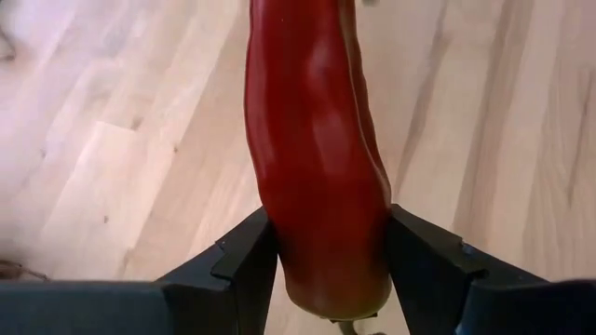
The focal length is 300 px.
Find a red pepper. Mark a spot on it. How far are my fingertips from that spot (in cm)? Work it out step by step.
Where the fingertips would meet: pixel (328, 223), depth ≈ 11.0 cm
Red pepper: pixel (321, 176), depth ≈ 8.4 cm
Ahead = object depth − fingertip depth = 8.4 − 11.0 = -2.6 cm
Right of the fingertips ≈ -0.4 cm
Down from the fingertips ≈ -1.7 cm
Straight-line distance = √(ahead² + right² + down²) = √((-2.6)² + (-0.4)² + (-1.7)²) = 3.1 cm
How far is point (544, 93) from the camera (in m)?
0.24
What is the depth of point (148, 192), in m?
0.26
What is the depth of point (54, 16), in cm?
33.6
